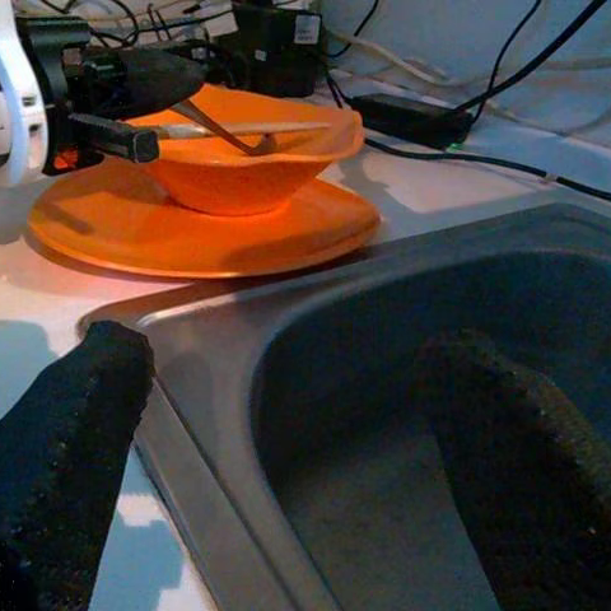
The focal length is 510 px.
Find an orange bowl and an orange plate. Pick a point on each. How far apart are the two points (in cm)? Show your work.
Orange bowl: pixel (229, 181), depth ≈ 30.6 cm
Orange plate: pixel (130, 228), depth ≈ 32.4 cm
Gap across the image ≈ 6.8 cm
Depth gap = 32.4 - 30.6 = 1.8 cm
Total distance = √(gap across the image² + depth gap²) = √(6.8² + 1.8²) = 7.0 cm
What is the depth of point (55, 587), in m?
0.062
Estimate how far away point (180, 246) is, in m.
0.310
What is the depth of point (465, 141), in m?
0.544
